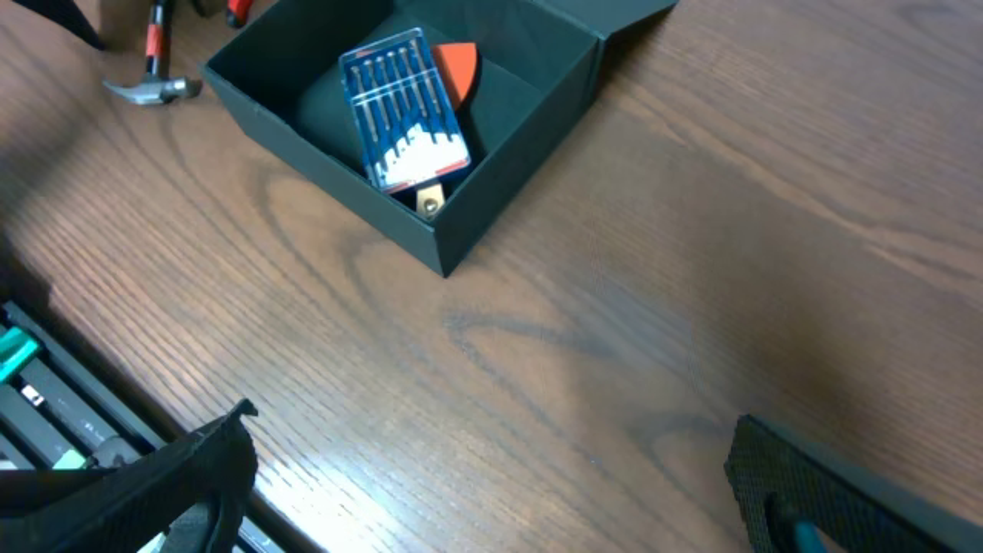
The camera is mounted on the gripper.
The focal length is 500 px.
1. How big is the gap between the gripper tips and the hammer at (158, 89)?
A: 102.7 centimeters
B: 43.6 centimeters
C: 28.4 centimeters
D: 66.9 centimeters
B: 43.6 centimeters
